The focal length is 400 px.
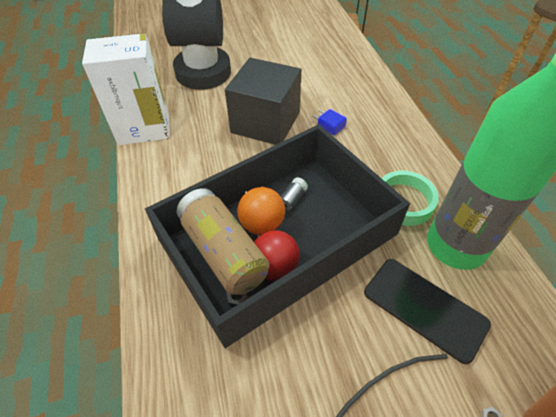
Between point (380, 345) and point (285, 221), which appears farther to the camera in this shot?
point (285, 221)

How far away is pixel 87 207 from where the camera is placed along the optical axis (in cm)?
144.6

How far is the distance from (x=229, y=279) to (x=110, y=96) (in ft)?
1.273

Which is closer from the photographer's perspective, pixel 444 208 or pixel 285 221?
pixel 444 208

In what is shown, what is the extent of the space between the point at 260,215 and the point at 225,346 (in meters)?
0.171

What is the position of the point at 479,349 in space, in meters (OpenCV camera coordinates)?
(0.249, 0.175, 0.498)

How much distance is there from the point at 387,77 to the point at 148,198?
55.0cm

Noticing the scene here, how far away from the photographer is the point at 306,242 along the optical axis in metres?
0.593

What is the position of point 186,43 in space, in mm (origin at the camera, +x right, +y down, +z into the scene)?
(-174, -315, 765)

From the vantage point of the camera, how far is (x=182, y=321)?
20.61 inches

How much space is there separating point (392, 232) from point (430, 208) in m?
0.075

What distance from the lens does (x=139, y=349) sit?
0.502 m

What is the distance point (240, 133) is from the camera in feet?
2.418

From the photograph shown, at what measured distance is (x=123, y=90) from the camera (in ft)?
2.120

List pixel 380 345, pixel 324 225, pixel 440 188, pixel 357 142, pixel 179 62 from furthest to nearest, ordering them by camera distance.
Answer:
pixel 179 62
pixel 357 142
pixel 440 188
pixel 324 225
pixel 380 345

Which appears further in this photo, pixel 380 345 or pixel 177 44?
pixel 177 44

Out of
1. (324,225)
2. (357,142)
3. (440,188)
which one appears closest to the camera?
(324,225)

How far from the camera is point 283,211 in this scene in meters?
0.557

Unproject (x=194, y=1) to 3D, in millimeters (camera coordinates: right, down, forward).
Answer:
(-151, -373, 725)

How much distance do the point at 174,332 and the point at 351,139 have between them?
0.447 metres

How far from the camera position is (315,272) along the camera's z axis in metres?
0.509

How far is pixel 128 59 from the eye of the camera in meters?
0.607

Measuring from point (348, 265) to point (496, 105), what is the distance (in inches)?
10.67
